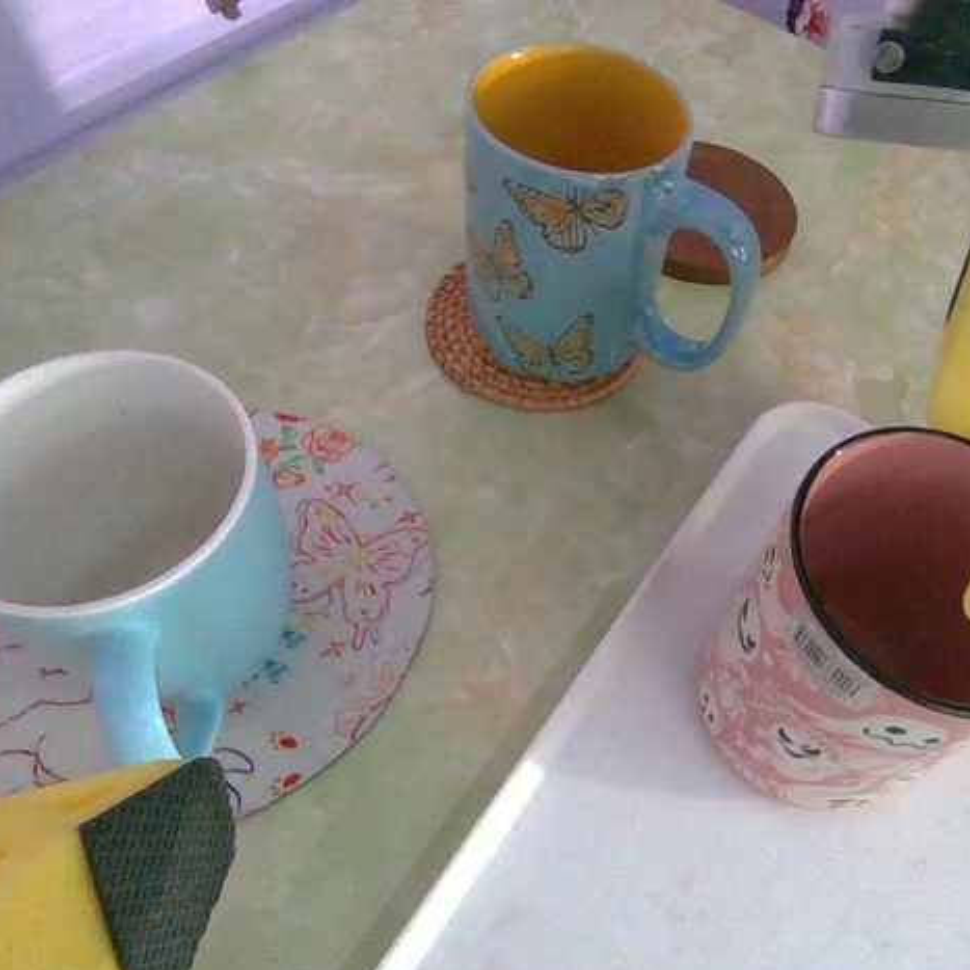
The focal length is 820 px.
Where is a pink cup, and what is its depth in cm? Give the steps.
Location: (848, 676)
Endpoints: (803, 477), (943, 756)
Size in the image = √((943 - 803)² + (756 - 477)²) = 312 px
Physical size ≈ 8.2 cm
Distance from the camera = focal length × physical size / size in the image = 820 × 8.2 / 312 = 21.6 cm
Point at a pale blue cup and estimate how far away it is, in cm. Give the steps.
Location: (580, 133)
Endpoints: (607, 50), (616, 368)
Size in the image = √((616 - 607)² + (368 - 50)²) = 318 px
Physical size ≈ 12.8 cm
Distance from the camera = focal length × physical size / size in the image = 820 × 12.8 / 318 = 33.0 cm
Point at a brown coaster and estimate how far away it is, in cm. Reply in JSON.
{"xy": [455, 343], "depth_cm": 38.3}
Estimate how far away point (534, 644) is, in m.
0.316
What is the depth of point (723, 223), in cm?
29.8
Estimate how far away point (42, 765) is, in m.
0.268
